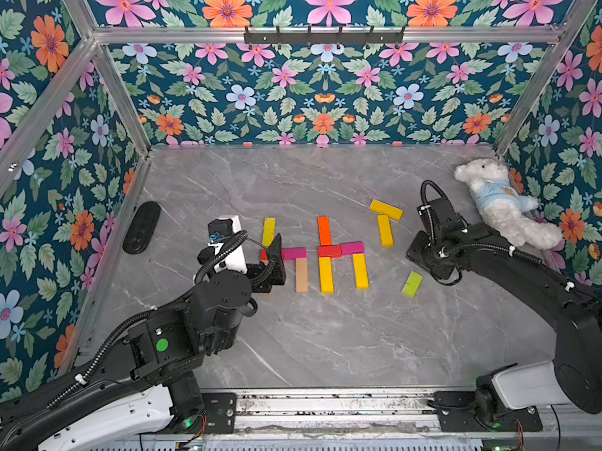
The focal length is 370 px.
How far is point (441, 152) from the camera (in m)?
1.216
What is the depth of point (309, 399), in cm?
77.9
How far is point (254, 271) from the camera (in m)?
0.583
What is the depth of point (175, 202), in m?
1.088
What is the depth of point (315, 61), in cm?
103.0
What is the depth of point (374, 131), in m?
1.222
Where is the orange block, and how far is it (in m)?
(324, 227), 1.021 m
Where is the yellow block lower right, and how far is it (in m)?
(326, 267), 0.942 m
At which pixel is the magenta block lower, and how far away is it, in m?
(351, 248), 0.982 m
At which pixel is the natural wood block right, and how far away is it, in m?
(302, 264), 0.954 m
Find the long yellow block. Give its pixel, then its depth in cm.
(269, 226), 102.6 cm
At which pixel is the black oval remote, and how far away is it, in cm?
(142, 228), 99.7 cm
